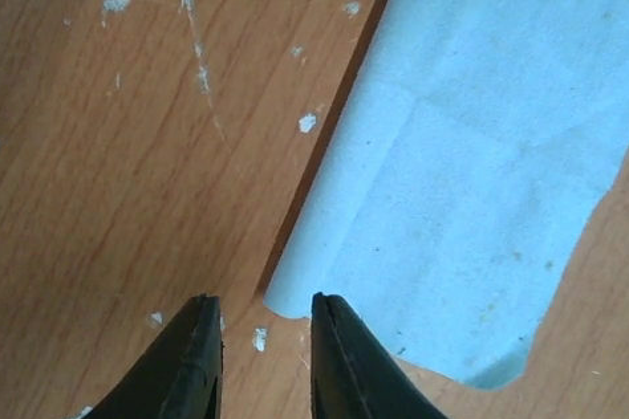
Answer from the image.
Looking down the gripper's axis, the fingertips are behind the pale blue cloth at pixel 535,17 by 5.8 centimetres.
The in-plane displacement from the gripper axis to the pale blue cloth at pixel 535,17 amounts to 6.7 centimetres to the right and 4.5 centimetres up.
